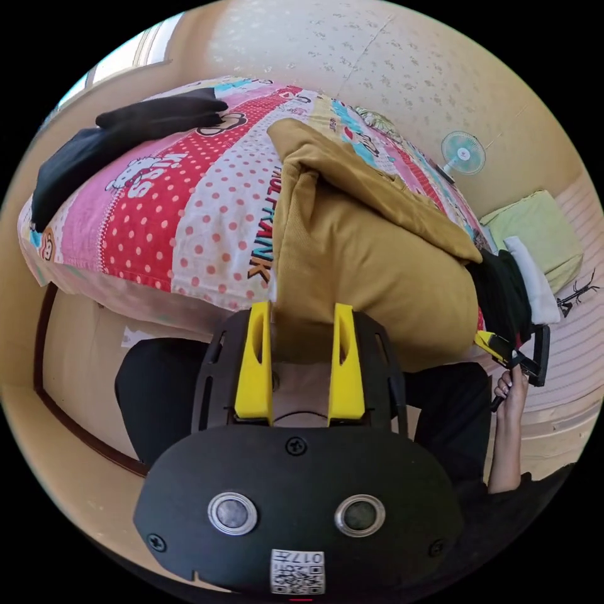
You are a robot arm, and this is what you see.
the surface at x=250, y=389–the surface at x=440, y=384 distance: 58.8 cm.
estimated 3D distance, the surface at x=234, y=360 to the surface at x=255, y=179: 21.4 cm.
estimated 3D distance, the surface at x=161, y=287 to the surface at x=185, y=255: 4.6 cm.
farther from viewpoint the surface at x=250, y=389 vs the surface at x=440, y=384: The surface at x=440, y=384.
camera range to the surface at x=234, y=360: 8.0 cm.
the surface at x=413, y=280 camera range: 22.3 cm.
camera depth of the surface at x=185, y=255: 14.9 cm.
